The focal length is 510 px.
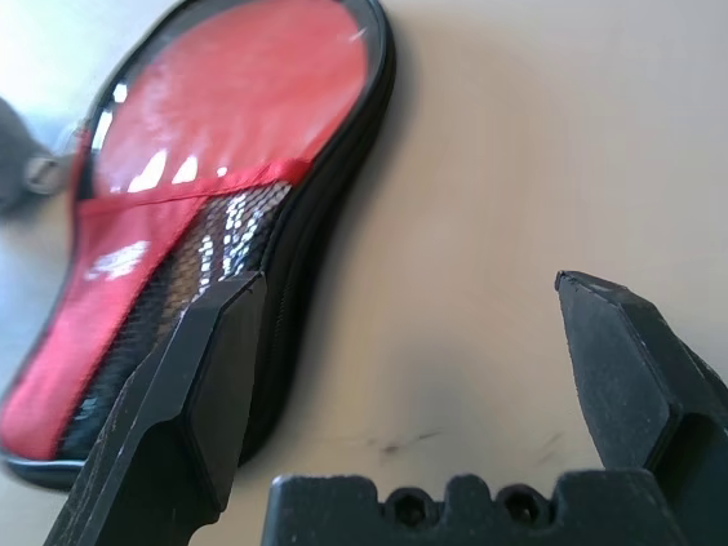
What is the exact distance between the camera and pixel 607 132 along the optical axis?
0.666 feet

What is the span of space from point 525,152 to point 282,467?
154 mm

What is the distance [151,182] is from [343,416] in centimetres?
15.3

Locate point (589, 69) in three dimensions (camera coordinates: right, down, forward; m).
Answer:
(0.101, -0.092, 0.223)

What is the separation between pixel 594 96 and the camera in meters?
0.215

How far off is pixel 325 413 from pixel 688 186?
15.3 cm

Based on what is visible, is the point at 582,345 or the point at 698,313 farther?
the point at 698,313

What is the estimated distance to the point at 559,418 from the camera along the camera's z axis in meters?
0.154

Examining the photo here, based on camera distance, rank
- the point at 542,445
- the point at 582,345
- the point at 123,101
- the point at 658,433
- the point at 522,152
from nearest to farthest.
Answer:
the point at 658,433, the point at 582,345, the point at 542,445, the point at 522,152, the point at 123,101

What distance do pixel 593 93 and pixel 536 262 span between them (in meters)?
0.089

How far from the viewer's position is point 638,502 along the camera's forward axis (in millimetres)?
60

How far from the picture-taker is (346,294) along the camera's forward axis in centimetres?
20.0

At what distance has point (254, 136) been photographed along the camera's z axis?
24.4 centimetres

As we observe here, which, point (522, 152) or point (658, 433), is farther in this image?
point (522, 152)

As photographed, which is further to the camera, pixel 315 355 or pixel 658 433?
pixel 315 355

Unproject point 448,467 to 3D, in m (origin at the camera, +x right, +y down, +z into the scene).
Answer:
(0.026, 0.060, 0.156)

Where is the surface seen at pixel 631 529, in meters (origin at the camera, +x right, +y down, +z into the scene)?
(0.030, 0.029, 0.057)

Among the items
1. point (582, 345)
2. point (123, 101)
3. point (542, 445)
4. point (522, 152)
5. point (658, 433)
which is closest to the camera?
point (658, 433)

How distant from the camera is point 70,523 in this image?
0.209 feet

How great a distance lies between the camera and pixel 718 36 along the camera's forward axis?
0.211m

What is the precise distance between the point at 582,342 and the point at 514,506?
5.5 cm

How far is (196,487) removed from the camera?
0.085m
